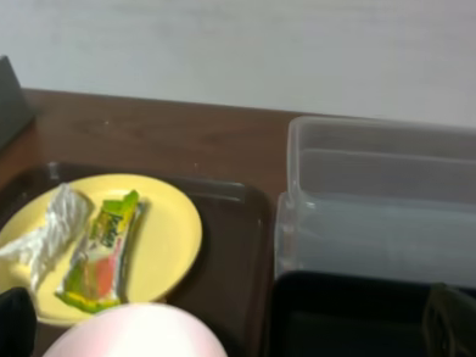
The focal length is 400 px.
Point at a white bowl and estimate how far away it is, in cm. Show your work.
Pixel: (140, 336)
Edges: (49, 350), (223, 350)
Apparent span = 223 - 49 = 174 px
Real span ≈ 10.8 cm
Depth = focal length * real span / apparent span = 400 * 10.8 / 174 = 24.8 cm
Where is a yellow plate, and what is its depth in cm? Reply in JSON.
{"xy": [167, 240], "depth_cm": 37.8}
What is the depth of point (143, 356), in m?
0.27
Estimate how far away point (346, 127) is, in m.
0.37
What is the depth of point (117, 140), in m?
0.54
